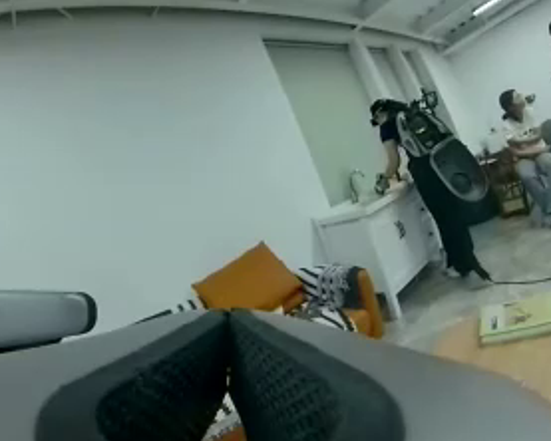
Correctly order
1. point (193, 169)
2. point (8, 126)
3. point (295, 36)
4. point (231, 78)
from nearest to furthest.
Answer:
point (8, 126)
point (193, 169)
point (231, 78)
point (295, 36)

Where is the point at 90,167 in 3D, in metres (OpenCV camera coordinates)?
(-1.077, -0.279, 1.529)

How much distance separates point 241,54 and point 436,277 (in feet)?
8.399

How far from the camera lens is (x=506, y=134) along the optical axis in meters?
2.585

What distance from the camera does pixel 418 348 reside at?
1.695 metres

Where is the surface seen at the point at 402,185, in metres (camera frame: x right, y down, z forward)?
(1.062, -0.264, 2.447)

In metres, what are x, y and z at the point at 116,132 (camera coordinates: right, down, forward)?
(-0.989, -0.530, 1.642)

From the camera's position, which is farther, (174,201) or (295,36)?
(295,36)

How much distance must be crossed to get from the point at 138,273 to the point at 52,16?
1.864 meters

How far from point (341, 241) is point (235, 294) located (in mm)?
951

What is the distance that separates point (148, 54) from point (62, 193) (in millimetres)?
1182

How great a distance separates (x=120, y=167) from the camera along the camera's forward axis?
1634 millimetres

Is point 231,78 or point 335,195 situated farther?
point 335,195

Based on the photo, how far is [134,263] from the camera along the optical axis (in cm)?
162.6

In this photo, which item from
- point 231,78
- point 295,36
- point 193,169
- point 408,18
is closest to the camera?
point 193,169

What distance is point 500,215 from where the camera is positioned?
3.107m

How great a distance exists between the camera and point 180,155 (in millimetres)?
1875

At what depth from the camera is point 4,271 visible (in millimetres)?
1204

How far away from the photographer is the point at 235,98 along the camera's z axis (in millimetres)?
2222

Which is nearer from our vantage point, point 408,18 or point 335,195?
point 335,195

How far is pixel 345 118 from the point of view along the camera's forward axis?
3.349m

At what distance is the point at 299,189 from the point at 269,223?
42.6cm

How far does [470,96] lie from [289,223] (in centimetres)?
493.1
